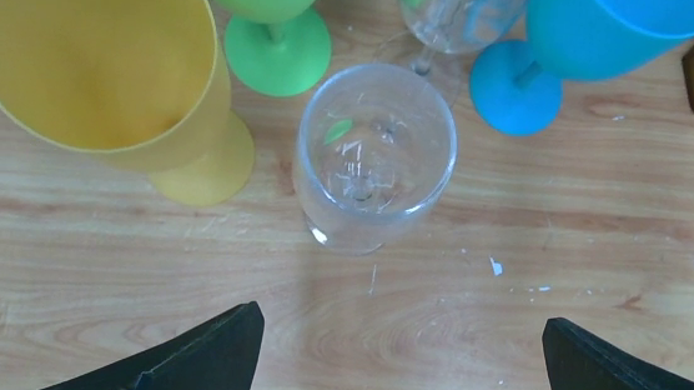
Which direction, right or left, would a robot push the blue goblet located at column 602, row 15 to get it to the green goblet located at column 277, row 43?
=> left
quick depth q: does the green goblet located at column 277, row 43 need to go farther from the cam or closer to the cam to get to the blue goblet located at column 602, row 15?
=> closer
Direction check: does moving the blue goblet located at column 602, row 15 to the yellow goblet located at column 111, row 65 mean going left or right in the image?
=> left
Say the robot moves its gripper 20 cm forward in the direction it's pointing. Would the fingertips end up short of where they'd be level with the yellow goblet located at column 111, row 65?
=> no
